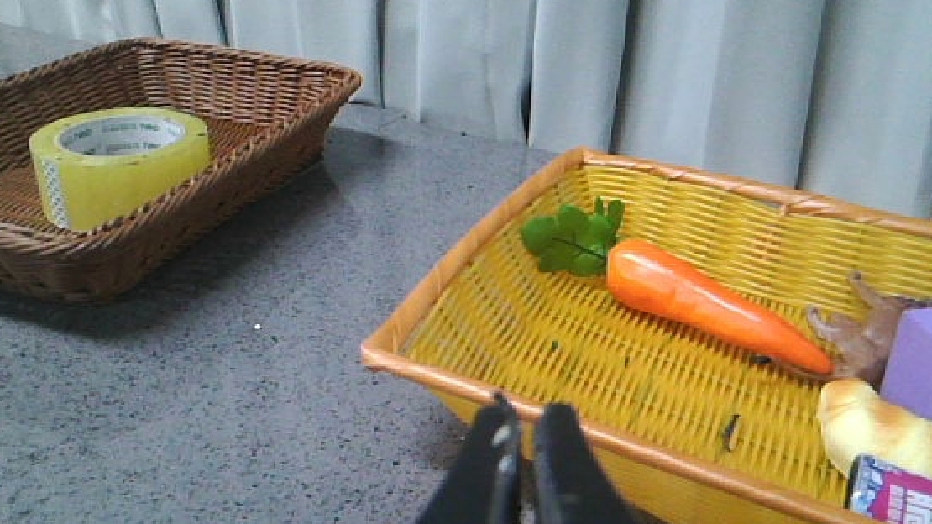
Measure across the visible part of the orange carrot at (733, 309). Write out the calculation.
Physical size ≈ 12.2 cm
Opposite edges: (606, 262), (803, 335)
Size in pixels = √((803 − 606)² + (335 − 262)²) = 210 px
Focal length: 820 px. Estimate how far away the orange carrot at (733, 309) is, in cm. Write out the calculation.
Distance = focal length × physical size / size in pixels = 820 × 12.2 / 210 = 47.6 cm
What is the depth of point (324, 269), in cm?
55.3
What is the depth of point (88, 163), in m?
0.52
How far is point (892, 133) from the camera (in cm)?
65.4
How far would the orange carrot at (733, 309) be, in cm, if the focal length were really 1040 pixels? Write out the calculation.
Distance = focal length × physical size / size in pixels = 1040 × 12.2 / 210 = 60.4 cm
